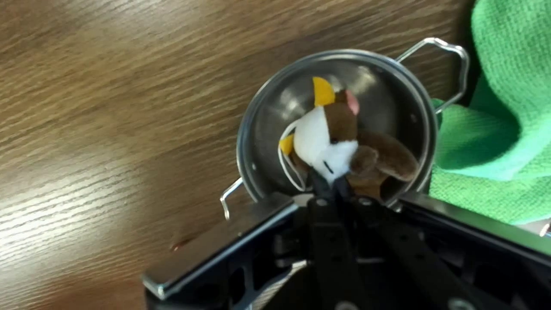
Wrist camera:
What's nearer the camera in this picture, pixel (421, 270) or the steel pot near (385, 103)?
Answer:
Pixel (421, 270).
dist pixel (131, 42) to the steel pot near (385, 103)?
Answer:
About 13.8 cm.
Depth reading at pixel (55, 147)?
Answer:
About 18.8 cm.
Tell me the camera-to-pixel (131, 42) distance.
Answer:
About 16.5 cm.
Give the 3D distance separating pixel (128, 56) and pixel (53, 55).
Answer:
About 4.0 cm.
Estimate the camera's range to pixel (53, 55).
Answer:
About 16.8 cm.
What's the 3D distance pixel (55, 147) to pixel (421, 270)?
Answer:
About 20.3 cm.
